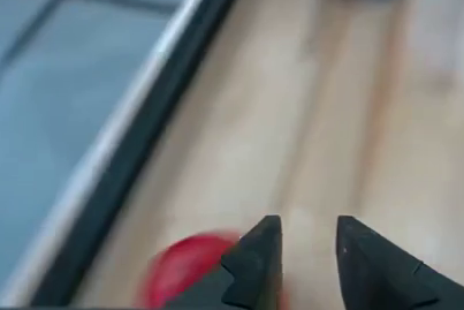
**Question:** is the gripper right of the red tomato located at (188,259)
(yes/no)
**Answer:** yes

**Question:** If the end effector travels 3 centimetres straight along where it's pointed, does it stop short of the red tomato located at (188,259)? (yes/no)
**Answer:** yes

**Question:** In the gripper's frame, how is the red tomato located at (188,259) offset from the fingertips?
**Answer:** left 5.0 centimetres, then down 3.7 centimetres, then forward 4.4 centimetres

